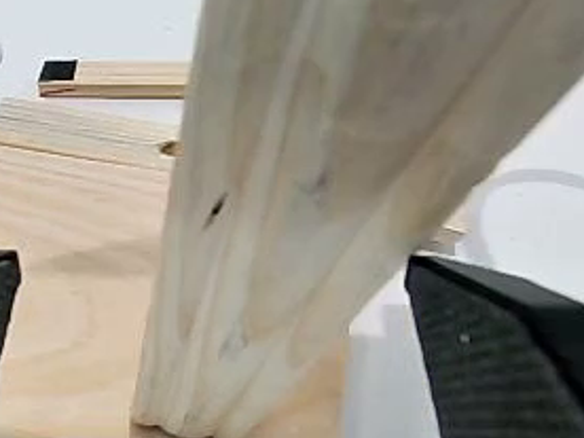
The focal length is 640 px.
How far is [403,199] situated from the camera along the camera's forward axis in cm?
9.2

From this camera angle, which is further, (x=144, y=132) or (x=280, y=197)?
(x=144, y=132)

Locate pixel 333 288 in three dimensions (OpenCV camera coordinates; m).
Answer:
(0.007, 0.012, 0.111)

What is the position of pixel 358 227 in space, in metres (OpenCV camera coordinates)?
(0.010, 0.001, 0.098)

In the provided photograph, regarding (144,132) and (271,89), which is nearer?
(271,89)

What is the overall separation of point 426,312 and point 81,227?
0.202m

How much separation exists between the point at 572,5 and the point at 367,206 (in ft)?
0.115

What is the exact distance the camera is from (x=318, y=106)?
0.081 meters

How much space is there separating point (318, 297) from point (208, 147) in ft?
0.119

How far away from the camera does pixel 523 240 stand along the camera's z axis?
1.044ft

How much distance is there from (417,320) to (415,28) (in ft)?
0.144

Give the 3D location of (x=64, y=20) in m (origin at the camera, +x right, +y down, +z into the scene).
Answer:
(-0.154, -0.135, 0.427)

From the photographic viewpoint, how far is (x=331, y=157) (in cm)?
8.7

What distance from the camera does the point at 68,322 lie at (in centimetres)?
22.8

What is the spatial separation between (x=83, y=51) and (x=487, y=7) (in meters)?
0.375

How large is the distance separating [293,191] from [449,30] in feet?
0.101

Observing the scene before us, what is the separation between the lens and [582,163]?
36.2 centimetres

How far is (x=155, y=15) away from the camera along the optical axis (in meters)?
0.441

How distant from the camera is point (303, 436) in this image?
0.688 feet

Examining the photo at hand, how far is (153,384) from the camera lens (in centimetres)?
15.9
